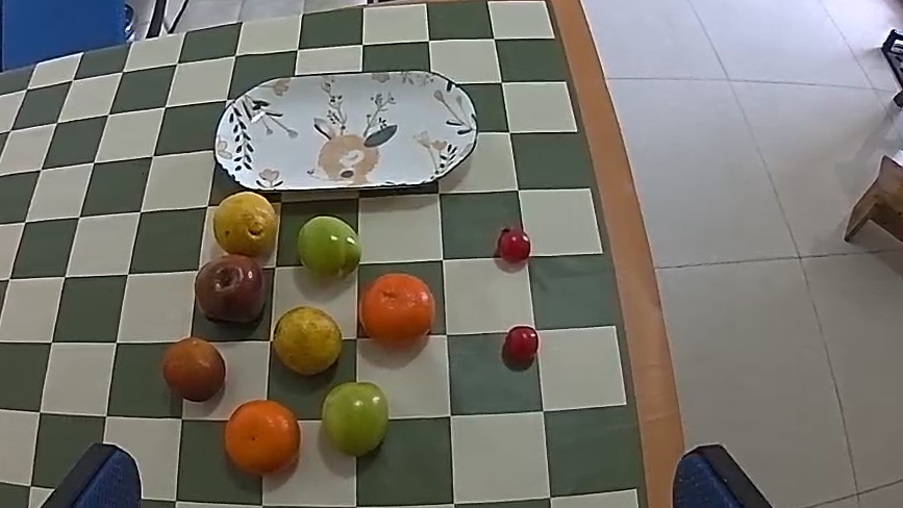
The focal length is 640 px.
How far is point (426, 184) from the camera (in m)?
0.603
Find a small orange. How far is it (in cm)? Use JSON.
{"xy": [262, 430], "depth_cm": 48.1}
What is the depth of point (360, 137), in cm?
65.8
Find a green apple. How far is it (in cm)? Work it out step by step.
Position in the image: (355, 406)
Endpoints: (355, 382), (355, 456)
Size in pixels = 456 − 382 = 74 px
Physical size ≈ 5.9 cm
Depth = focal length × physical size / size in pixels = 640 × 5.9 / 74 = 51.0 cm
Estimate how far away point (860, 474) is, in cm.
109.3
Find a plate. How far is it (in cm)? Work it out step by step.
Position in the image: (367, 129)
Endpoints: (216, 137), (476, 126)
Size in pixels = √((476 − 216)² + (137 − 126)²) = 260 px
Physical size ≈ 27.3 cm
Depth = focal length × physical size / size in pixels = 640 × 27.3 / 260 = 67.2 cm
